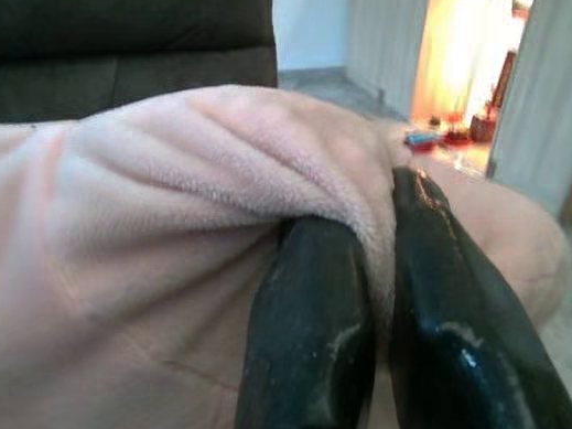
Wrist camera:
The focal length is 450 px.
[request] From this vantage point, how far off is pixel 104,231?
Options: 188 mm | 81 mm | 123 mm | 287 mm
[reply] 81 mm
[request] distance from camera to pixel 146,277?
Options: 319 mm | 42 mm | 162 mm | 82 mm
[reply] 82 mm
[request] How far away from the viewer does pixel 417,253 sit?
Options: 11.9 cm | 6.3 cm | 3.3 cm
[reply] 6.3 cm
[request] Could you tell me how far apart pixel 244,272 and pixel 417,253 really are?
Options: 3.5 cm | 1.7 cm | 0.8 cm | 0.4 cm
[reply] 3.5 cm
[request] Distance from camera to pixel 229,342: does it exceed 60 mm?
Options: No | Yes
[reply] Yes
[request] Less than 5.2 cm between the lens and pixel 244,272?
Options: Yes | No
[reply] No
